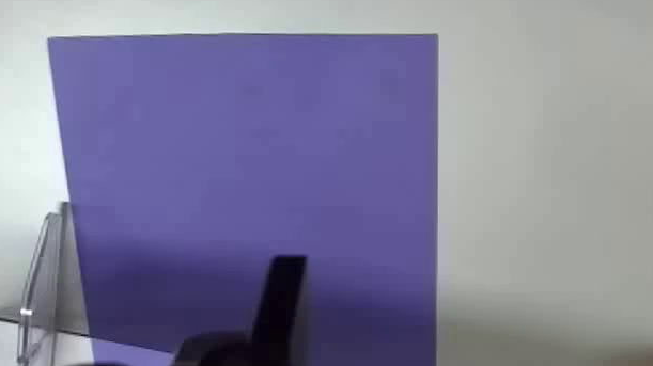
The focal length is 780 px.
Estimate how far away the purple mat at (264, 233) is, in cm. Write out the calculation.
Actual size ≈ 26.1 cm
Edges: (71, 233), (436, 233)
Apparent size = 436 − 71 = 365 px
Distance from the camera = focal length × actual size ÷ apparent size = 780 × 26.1 ÷ 365 = 55.8 cm
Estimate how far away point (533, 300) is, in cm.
58.1
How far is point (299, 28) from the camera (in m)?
0.513
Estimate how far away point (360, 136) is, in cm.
53.9
